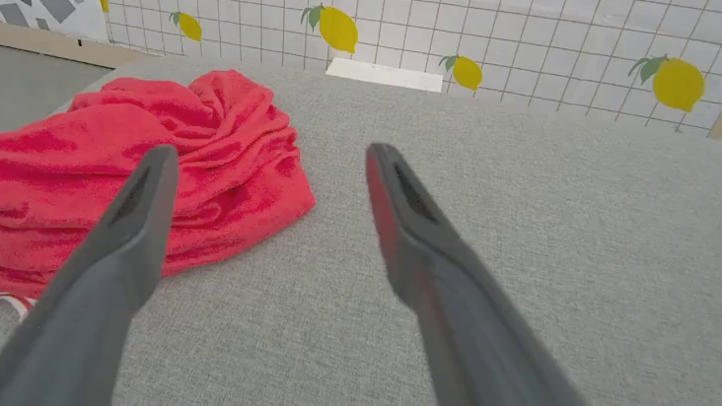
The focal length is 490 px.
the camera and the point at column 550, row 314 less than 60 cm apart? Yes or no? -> Yes.
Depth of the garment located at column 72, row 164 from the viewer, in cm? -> Around 22.4 cm.
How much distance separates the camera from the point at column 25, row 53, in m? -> Around 1.144 m.
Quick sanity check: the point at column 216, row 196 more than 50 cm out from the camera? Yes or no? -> No.
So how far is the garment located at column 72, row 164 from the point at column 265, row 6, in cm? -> Around 82.9 cm.
